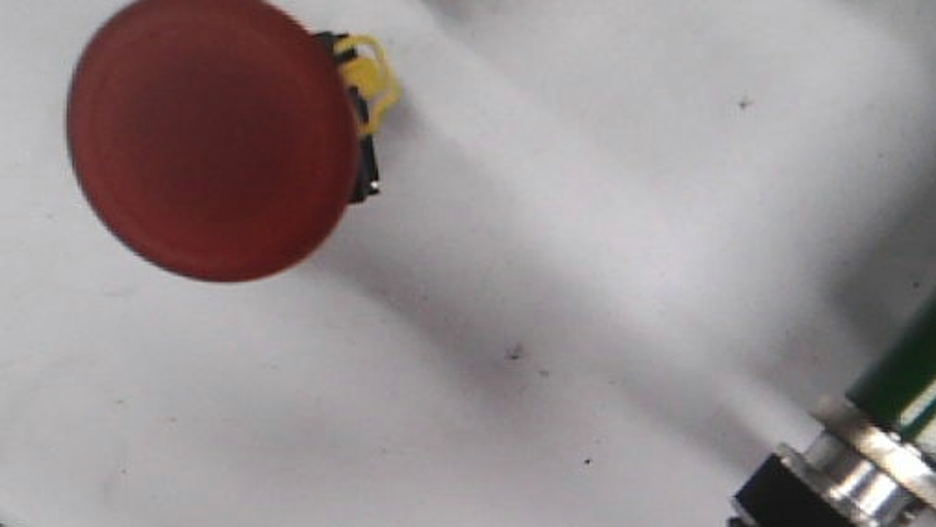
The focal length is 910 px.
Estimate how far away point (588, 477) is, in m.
0.220
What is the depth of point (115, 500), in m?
0.215
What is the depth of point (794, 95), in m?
0.196
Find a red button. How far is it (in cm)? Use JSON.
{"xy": [212, 128], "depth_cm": 12.1}
